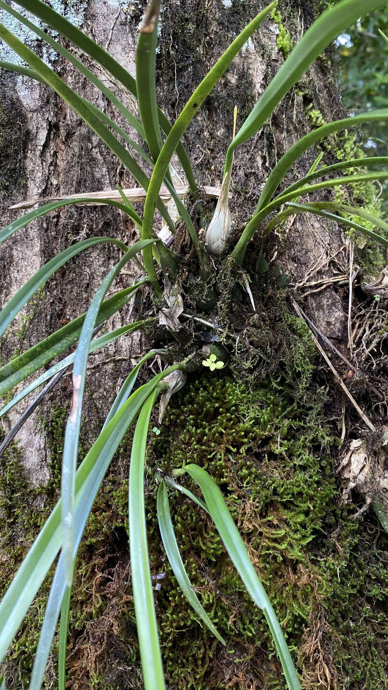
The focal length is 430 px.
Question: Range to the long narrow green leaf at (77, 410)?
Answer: Roughly 29.1 cm.

